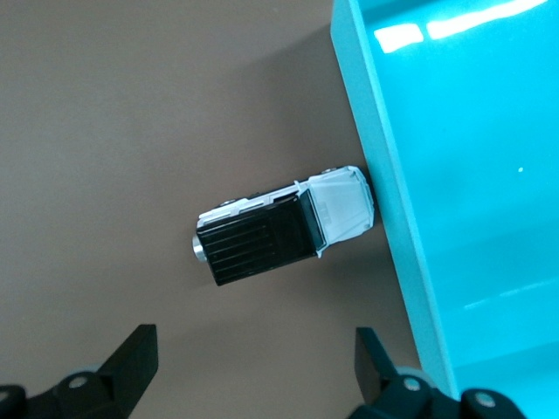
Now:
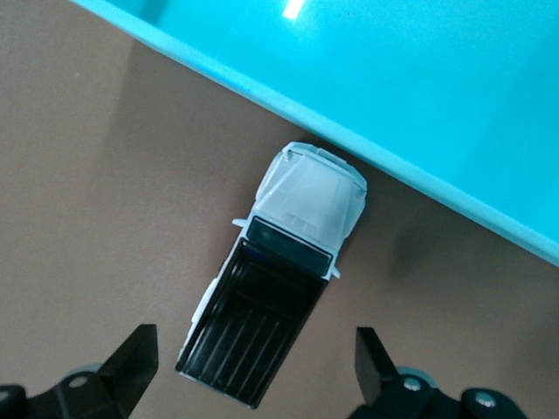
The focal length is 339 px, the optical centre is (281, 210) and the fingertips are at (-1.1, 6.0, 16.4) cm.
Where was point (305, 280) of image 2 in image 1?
[307, 244]
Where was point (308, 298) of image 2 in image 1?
[299, 254]
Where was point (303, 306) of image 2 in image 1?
[293, 256]
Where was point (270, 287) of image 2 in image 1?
[287, 232]
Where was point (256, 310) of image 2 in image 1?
[270, 237]
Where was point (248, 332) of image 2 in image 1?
[255, 244]
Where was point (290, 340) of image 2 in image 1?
[270, 267]
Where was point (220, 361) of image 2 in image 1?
[225, 246]
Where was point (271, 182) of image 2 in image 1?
[331, 179]
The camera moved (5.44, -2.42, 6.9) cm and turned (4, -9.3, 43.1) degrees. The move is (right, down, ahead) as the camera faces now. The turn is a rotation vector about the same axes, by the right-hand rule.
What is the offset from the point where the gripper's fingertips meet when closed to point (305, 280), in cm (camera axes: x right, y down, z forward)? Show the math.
Same point in image 1: (307, 244)
Lens distortion: small
With the camera's turn undone = (307, 244) rotated by (-4, 9.3, -43.1) degrees = (385, 219)
Shift in x = 385 - 305 = 80 px
Pixels from centre = 385 - 281 = 104 px
Depth = (focal length × move right - pixels from centre × move ahead) / shift = (339 × 5.44 - 104 × 6.9) / 80 = (1844.16 - 717.6) / 80 = 1126.56 / 80 = 14.1 cm
Right of the camera = (x - centre x) × depth / focal length = (305 - 281) × 14.1 / 339 = 1.0 cm
Down from the camera = (y - centre y) × depth / focal length = (280 - 210) × 14.1 / 339 = 2.9 cm
Offset = (right, down, depth) - fingertips = (1.0, 2.9, 14.1) - (-1.1, 6.0, 16.4) = (2.1, -3.1, -2.3) cm
Would closing now pinch that exact spot? no
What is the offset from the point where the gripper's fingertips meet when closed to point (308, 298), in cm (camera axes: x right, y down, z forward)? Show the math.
Same point in image 1: (299, 254)
Lens distortion: small
With the camera's turn undone = (299, 254) rotated by (-4, 9.3, -43.1) degrees = (386, 232)
Shift in x = 386 - 308 = 78 px
Pixels from centre = 386 - 281 = 105 px
Depth = (focal length × move right - pixels from centre × move ahead) / shift = (339 × 5.44 - 105 × 6.9) / 78 = (1844.16 - 724.5) / 78 = 1119.66 / 78 = 14.4 cm
Right of the camera = (x - centre x) × depth / focal length = (308 - 281) × 14.4 / 339 = 1.1 cm
Down from the camera = (y - centre y) × depth / focal length = (298 - 210) × 14.4 / 339 = 3.7 cm
Offset = (right, down, depth) - fingertips = (1.1, 3.7, 14.4) - (-1.1, 6.0, 16.4) = (2.2, -2.3, -2.0) cm
Would closing now pinch that exact spot? no
